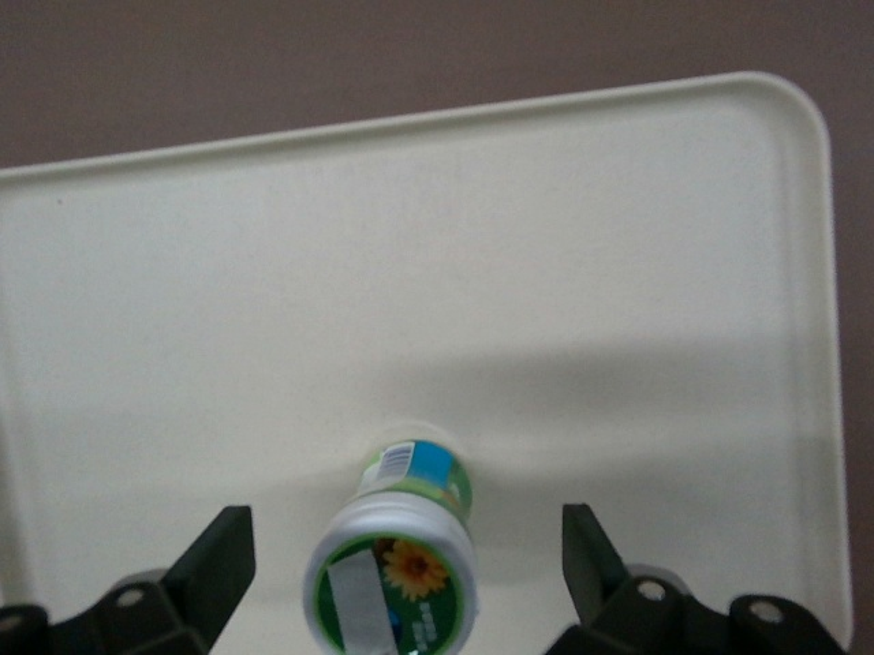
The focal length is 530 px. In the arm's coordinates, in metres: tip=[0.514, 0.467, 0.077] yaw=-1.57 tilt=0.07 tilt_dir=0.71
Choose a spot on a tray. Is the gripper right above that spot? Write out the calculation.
Tray: pixel (583, 283)
Spot straight below the gripper: (413, 496)
Gap right in the picture ~ 0.068 m
Gap up in the picture ~ 0.067 m
Picture right, in the arm's axes = (cos(yaw), sin(yaw)) = (cos(-1.57), sin(-1.57)) = (0.001, -1.000)
Picture up, in the arm's axes = (-sin(yaw), cos(yaw)) = (1.000, 0.001)
Move = gap right * picture right + gap up * picture up = 0.068 * (0.001, -1.000) + 0.067 * (1.000, 0.001) = (0.067, -0.068) m
Target = tip + move = (0.514, 0.467) + (0.067, -0.068) = (0.581, 0.399) m
Length of the move = sqrt(0.067**2 + (-0.068)**2) = 0.095 m
Lined up (within 0.02 m)? 0.095 >= 0.02, so no
